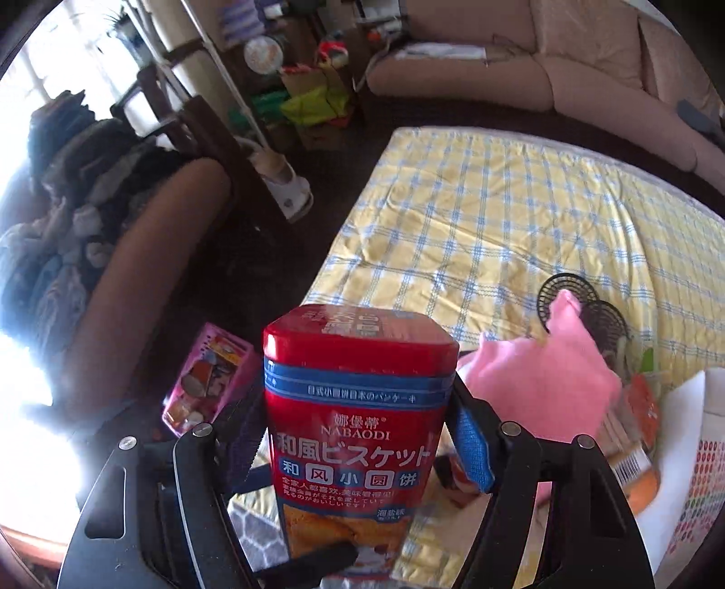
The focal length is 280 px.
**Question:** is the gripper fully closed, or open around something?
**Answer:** It's open around a red container.

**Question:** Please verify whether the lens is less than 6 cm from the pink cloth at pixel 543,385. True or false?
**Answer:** false

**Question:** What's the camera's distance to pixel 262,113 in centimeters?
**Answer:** Pixel 262,113 is at a depth of 110.7 cm.

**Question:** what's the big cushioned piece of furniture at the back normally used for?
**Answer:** Sitting on

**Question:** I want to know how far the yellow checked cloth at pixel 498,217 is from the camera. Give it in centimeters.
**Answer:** The depth of the yellow checked cloth at pixel 498,217 is 26.8 cm.

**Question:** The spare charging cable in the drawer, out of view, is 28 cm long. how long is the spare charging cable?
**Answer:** The spare charging cable is 28 cm long.

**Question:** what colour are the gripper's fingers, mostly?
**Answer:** They're mostly black.

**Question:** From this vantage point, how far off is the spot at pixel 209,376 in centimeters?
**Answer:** The spot at pixel 209,376 is at a depth of 63.1 cm.

